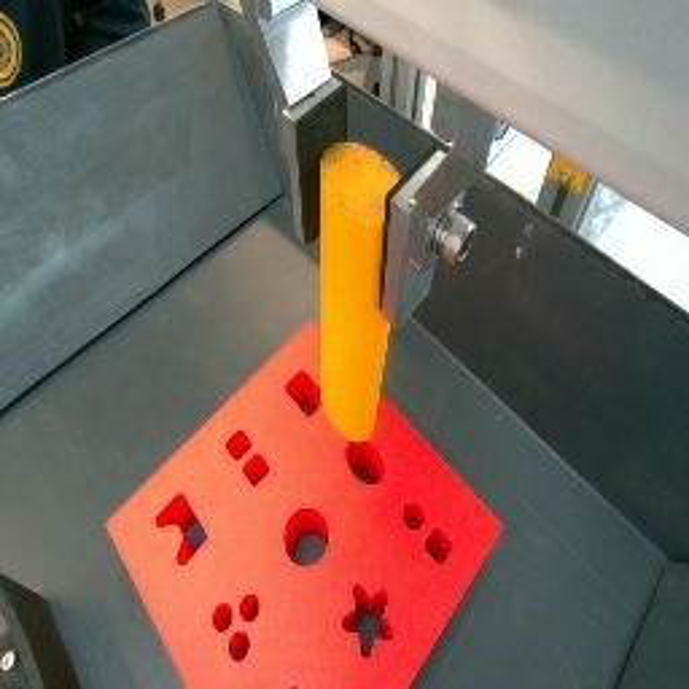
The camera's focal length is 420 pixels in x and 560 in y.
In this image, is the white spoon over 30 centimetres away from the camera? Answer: There isn't a white spoon in this view.
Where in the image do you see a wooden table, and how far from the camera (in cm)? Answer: The camera can't see the wooden table from here.
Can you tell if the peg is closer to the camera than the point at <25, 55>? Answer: Yes.
